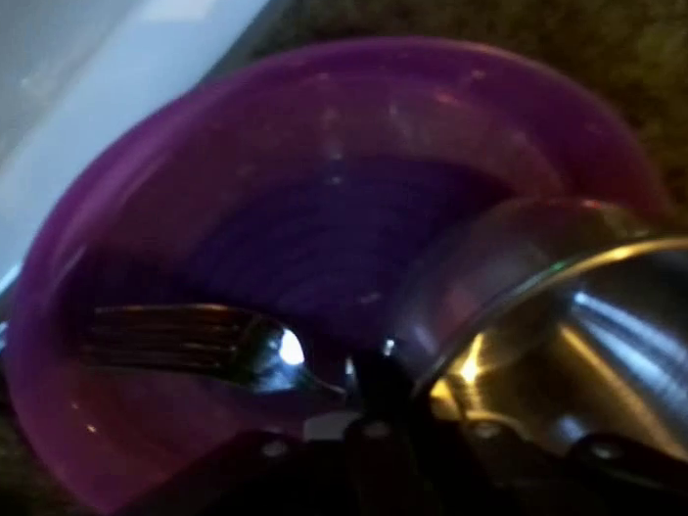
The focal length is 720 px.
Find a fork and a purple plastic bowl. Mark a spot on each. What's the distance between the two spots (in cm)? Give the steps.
Fork: at (227, 344), depth ≈ 21.7 cm
Purple plastic bowl: at (266, 202), depth ≈ 19.8 cm
Difference across the image ≈ 4.1 cm
Depth difference = 21.7 - 19.8 = 1.9 cm
Distance = sqrt(difference across the image^2 + depth difference^2) = sqrt(4.1^2 + 1.9^2) = 4.5 cm
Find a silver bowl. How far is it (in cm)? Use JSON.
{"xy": [592, 322], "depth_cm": 19.4}
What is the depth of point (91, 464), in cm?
22.2
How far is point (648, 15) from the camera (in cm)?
18.1
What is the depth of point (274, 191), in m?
0.196
